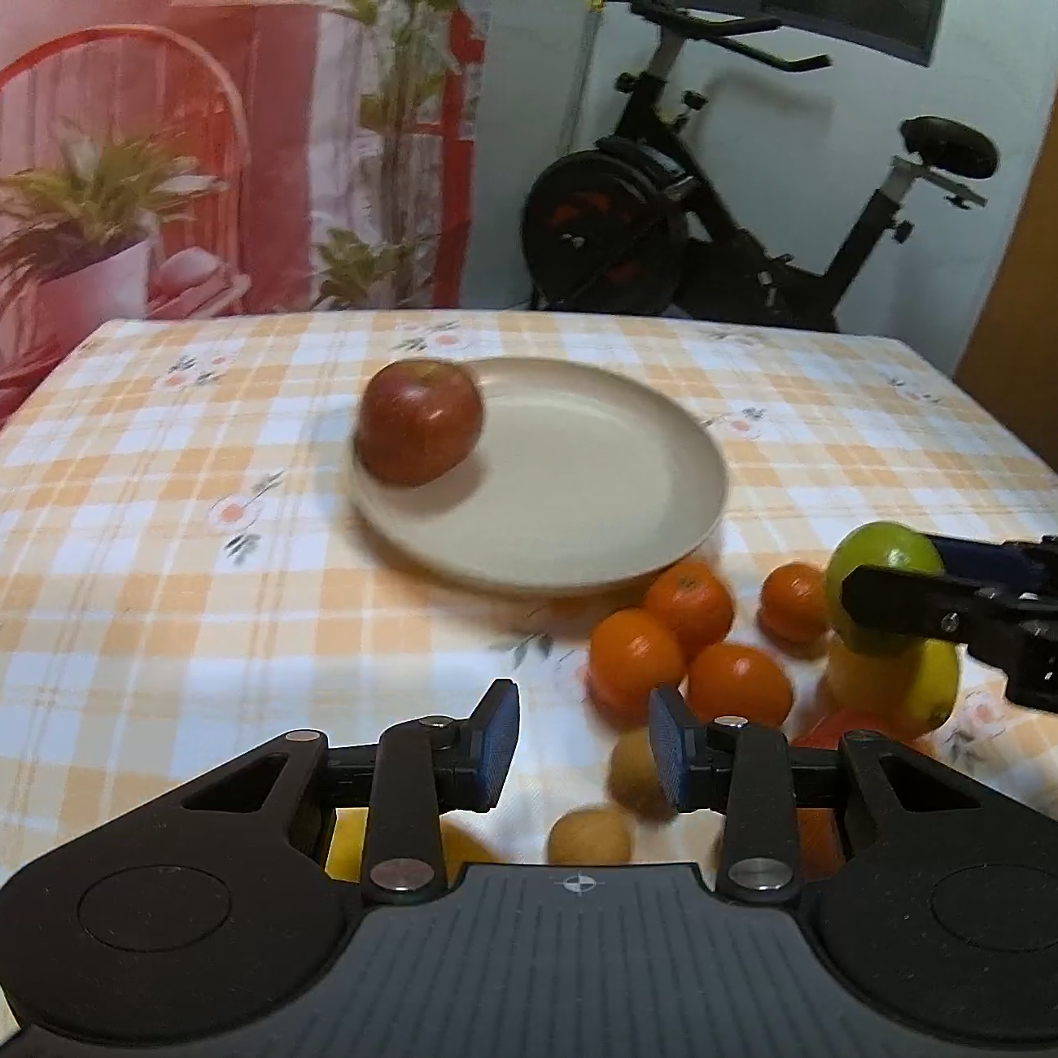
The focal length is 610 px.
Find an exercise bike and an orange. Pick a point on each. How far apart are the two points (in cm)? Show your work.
Exercise bike: at (604, 225), depth ≈ 128.9 cm
Orange: at (636, 655), depth ≈ 21.6 cm
Gap in the image plane ≈ 80.4 cm
Depth gap = 128.9 − 21.6 = 107.3 cm
Total distance = √(gap in the image plane² + depth gap²) = √(80.4² + 107.3²) = 134.1 cm
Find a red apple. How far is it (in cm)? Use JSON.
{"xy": [423, 409], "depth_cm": 27.2}
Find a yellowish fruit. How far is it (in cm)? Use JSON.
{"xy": [911, 688], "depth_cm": 17.7}
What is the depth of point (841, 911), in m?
0.05
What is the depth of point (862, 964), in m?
0.04
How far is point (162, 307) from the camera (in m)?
0.52
